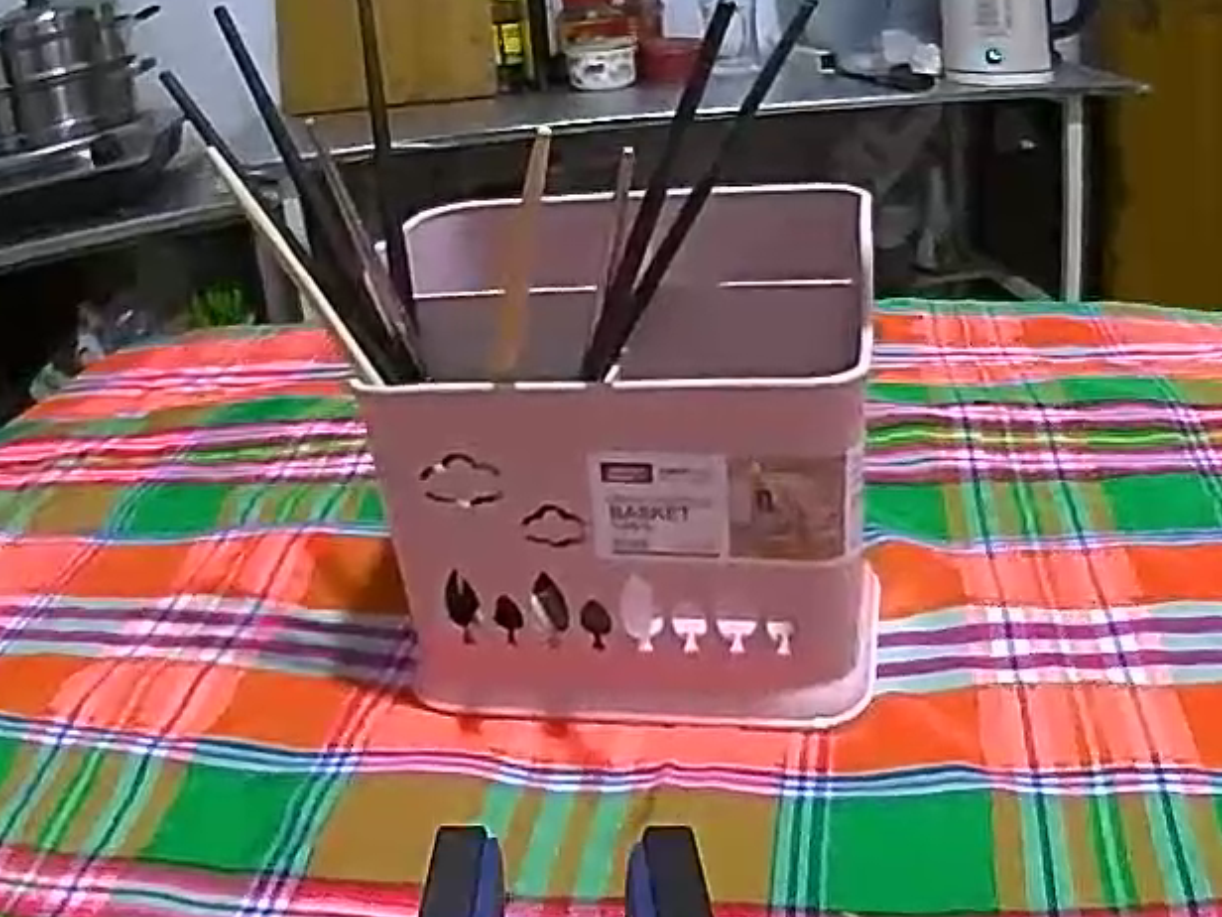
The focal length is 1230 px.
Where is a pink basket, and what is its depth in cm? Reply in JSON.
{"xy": [643, 548], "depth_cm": 34.8}
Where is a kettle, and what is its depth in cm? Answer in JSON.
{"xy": [996, 20], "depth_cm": 135.5}
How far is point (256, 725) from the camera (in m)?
0.387
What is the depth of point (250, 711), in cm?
39.4
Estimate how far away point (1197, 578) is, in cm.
38.8
